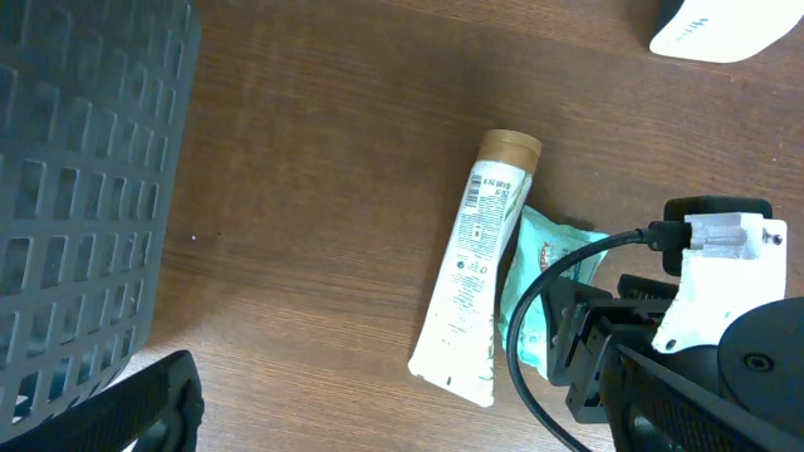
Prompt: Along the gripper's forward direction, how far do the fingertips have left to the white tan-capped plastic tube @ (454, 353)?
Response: 17.6 cm

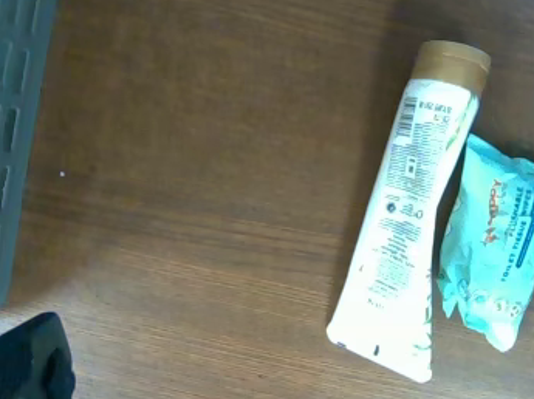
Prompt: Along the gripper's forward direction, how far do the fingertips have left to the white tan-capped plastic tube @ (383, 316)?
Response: 17.6 cm

